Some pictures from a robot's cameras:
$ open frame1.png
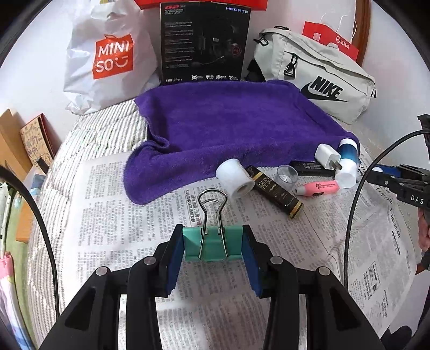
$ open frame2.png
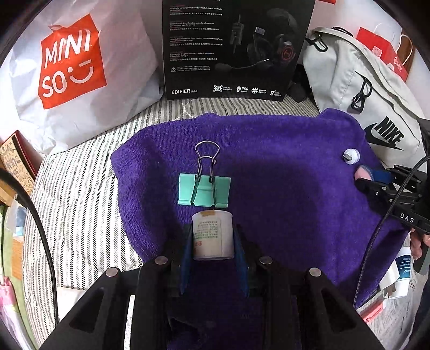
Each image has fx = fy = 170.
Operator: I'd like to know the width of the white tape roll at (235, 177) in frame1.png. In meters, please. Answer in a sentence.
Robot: I'd put it at 0.028 meters.
